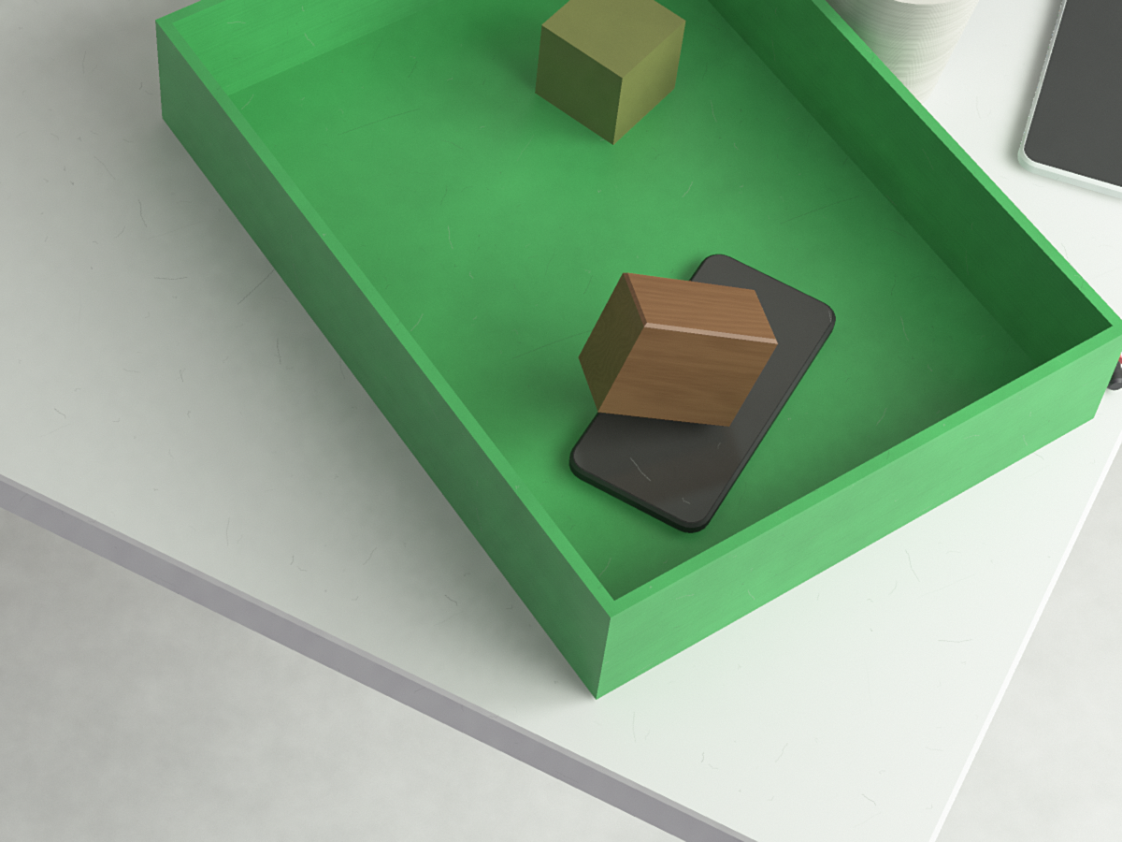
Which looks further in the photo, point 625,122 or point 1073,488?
point 625,122

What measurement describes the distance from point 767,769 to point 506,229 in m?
0.32

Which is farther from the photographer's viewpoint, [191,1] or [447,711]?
[191,1]

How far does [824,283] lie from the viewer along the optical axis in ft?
4.54

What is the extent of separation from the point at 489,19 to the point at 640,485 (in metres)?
0.31

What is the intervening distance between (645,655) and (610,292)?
21.6 cm

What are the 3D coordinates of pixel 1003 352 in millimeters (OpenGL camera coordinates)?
(222, 34, -1370)

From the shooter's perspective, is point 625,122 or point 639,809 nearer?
point 639,809

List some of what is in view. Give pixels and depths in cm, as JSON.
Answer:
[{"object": "block", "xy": [676, 350], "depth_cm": 126.6}]

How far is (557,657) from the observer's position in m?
1.26

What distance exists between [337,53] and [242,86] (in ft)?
0.18

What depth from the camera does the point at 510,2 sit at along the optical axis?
4.845 feet

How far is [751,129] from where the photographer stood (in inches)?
56.66

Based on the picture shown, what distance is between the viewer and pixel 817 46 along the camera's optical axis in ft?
4.63

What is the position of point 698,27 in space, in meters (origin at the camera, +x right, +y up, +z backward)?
(0.075, 0.212, -1.477)

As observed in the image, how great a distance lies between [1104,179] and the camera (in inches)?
56.35

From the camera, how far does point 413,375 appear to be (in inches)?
49.69

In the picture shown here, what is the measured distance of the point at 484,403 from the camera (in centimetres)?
132.9
